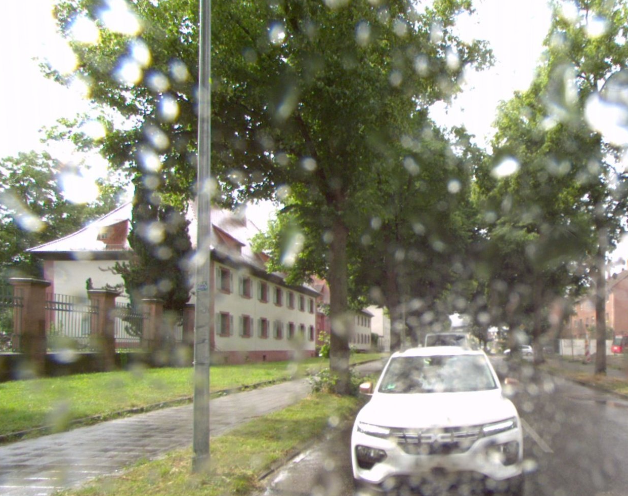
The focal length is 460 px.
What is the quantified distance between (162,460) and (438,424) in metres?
4.53

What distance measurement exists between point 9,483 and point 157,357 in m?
20.8

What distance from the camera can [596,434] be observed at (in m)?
6.65

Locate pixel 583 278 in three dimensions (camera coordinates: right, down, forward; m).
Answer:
(16.24, 1.37, 25.24)

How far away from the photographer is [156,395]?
518 inches

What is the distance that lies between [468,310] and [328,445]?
68253mm

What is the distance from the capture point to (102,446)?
7.83 metres

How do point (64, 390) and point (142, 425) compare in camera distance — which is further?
point (64, 390)

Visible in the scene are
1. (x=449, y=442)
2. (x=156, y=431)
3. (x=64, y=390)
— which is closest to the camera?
(x=449, y=442)

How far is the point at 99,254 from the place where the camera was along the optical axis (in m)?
34.0

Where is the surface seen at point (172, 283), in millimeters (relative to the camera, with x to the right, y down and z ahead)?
(-7226, 2178, 28596)

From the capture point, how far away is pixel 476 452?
332 centimetres

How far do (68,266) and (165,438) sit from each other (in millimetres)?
29455

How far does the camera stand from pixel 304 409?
414 inches

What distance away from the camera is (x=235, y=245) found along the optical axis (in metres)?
37.4

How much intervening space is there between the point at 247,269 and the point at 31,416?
2672cm

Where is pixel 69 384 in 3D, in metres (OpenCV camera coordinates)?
(-7.48, 4.53, 16.99)

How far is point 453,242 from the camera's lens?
1062 inches

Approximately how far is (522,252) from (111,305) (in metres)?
20.0

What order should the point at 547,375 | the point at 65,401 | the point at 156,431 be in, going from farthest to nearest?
the point at 547,375, the point at 65,401, the point at 156,431

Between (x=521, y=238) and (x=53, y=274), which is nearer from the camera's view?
(x=521, y=238)

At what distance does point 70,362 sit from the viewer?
833 inches

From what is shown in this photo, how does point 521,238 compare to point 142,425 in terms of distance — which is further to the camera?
point 521,238
